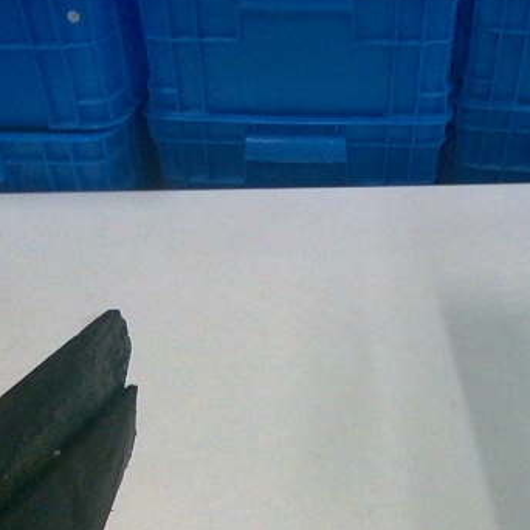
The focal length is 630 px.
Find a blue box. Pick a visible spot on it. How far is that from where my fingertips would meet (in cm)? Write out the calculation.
Where the fingertips would meet: pixel (390, 320), depth ~ 10.0 cm
Blue box: pixel (205, 151), depth ~ 64.8 cm
Forward = object depth - fingertip depth = 64.8 - 10.0 = 54.8 cm
Right of the fingertips ~ -14.4 cm
Down from the fingertips ~ -5.1 cm
Distance = sqrt(forward**2 + right**2 + down**2) = sqrt(54.8**2 + (-14.4)**2 + (-5.1)**2) = 56.9 cm
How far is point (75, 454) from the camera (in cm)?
8.2
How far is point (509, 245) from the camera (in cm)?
53.4
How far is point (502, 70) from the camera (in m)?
0.646
